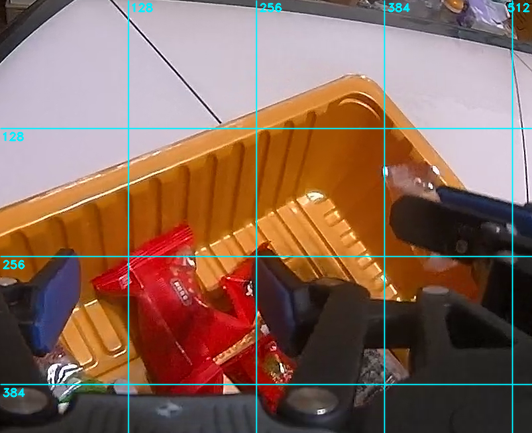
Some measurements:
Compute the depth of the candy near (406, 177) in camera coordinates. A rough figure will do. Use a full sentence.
In this image, the depth of the candy near (406, 177) is roughly 20 cm.
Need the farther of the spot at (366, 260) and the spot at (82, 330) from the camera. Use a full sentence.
Of the spot at (366, 260) and the spot at (82, 330), the one with the larger depth is the spot at (366, 260).
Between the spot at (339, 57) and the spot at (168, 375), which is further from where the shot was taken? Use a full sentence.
Between the spot at (168, 375) and the spot at (339, 57), the greater distance from the camera belongs to the spot at (339, 57).
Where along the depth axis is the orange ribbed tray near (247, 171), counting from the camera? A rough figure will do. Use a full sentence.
The estimated depth of the orange ribbed tray near (247, 171) from the camera is 24 cm.
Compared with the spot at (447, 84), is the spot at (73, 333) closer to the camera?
yes
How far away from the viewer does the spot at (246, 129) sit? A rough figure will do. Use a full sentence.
The spot at (246, 129) appears at a camera distance of 23 cm.
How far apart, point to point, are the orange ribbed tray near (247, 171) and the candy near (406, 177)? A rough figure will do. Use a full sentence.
A straight line from the orange ribbed tray near (247, 171) to the candy near (406, 177) would be 8 cm long.
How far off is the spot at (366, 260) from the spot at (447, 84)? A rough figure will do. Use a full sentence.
The spot at (447, 84) and the spot at (366, 260) are 22 cm apart.
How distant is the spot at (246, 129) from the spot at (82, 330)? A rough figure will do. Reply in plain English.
Straight-line distance, the spot at (82, 330) to the spot at (246, 129): 12 cm.
